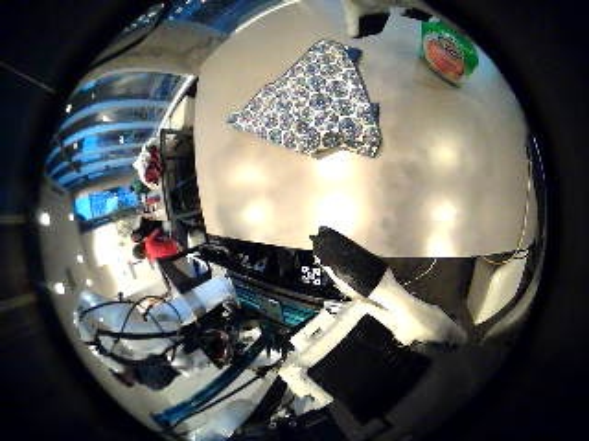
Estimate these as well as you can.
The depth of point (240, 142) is 36.3 cm.
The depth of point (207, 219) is 54.4 cm.
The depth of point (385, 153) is 20.4 cm.
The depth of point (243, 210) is 40.7 cm.
